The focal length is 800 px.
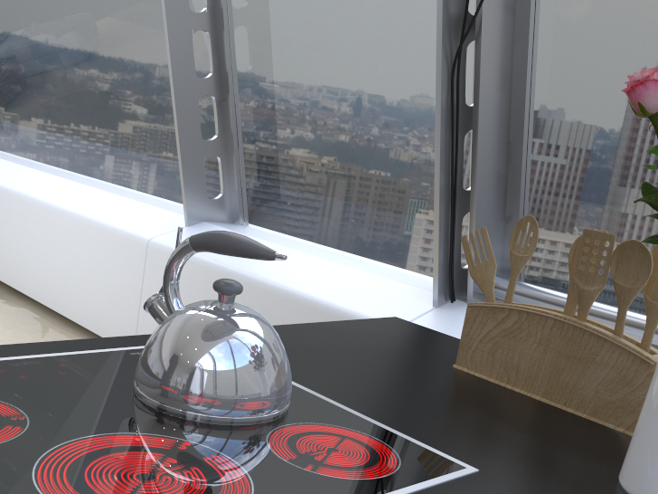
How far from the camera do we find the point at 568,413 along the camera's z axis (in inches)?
52.1

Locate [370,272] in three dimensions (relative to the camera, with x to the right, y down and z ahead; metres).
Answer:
(0.17, 0.10, 3.25)

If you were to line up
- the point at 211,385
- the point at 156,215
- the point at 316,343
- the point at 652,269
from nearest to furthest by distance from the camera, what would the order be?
the point at 211,385 < the point at 652,269 < the point at 316,343 < the point at 156,215

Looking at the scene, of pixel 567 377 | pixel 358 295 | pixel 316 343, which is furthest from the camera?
pixel 358 295

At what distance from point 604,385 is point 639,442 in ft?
0.96

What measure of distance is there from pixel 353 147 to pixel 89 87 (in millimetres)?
2191

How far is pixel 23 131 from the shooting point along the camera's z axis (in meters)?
5.71

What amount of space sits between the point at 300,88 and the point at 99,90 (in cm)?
176

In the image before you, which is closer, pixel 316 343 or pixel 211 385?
pixel 211 385

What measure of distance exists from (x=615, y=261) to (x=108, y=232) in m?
3.16

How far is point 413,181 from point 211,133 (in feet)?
4.35

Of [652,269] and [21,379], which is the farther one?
[652,269]

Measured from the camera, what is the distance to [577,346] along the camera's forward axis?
4.37 feet

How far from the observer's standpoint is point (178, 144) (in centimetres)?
380

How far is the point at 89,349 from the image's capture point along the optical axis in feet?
4.01

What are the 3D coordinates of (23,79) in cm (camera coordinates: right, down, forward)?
(-210, -115, 548)

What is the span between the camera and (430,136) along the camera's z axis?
10.2 ft

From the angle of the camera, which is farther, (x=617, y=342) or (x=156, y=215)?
(x=156, y=215)

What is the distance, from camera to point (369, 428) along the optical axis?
1.08m

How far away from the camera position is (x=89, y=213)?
13.9 feet

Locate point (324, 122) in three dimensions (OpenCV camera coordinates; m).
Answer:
(-0.02, -0.54, 3.50)

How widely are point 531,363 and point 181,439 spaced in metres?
0.69

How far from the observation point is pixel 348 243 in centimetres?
360
